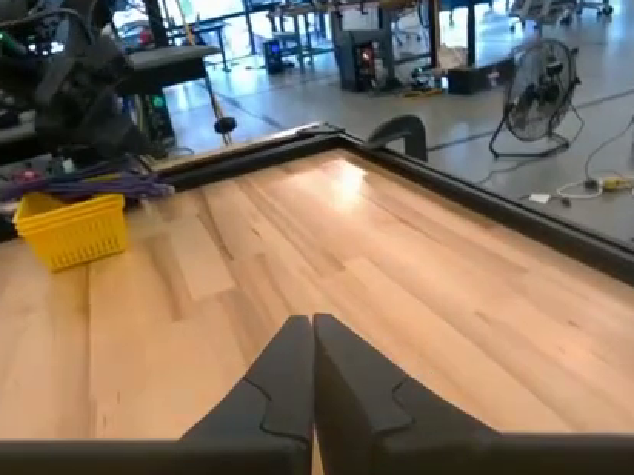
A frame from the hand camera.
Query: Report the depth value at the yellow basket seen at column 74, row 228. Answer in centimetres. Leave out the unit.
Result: 51.2
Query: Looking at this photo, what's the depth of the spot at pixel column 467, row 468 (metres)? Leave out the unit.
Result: 0.044
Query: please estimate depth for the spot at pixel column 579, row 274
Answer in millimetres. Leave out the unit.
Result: 403
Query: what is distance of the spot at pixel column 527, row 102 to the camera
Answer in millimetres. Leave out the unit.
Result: 2990
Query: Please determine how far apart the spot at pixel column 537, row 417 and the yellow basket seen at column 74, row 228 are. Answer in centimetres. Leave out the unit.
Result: 45.7
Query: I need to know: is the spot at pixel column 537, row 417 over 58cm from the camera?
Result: No.
